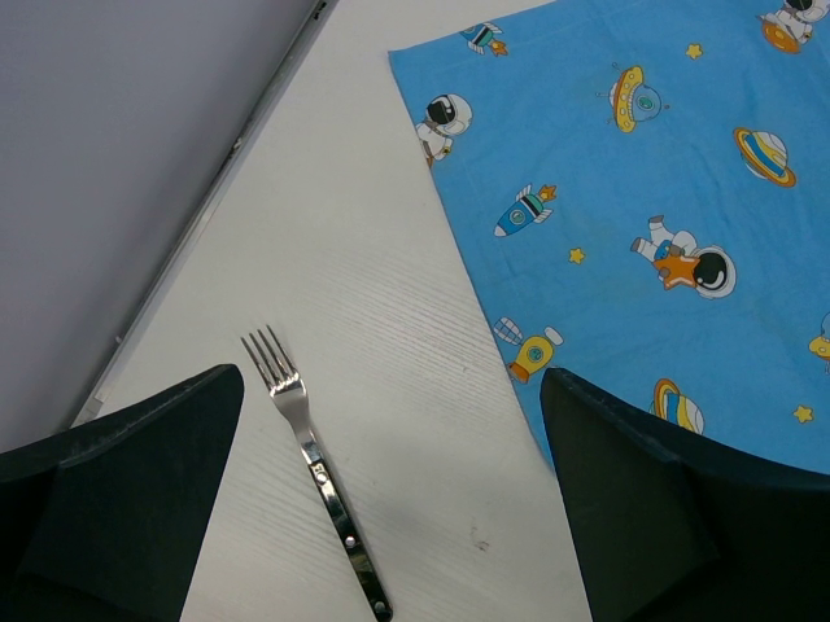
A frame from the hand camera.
> If you read the image row by row starting at the top edge, which of the fork @ <311, 454> or the metal edge strip @ <195, 220> comes up first?
the metal edge strip
> Imagine wiping the image blank with a sideways stroke beginning at the left border. Does the metal edge strip @ <195, 220> vanish ahead of the centre point?
yes
> Pushing it toward the image centre, which direction does the metal edge strip @ <195, 220> go: right or left?
right
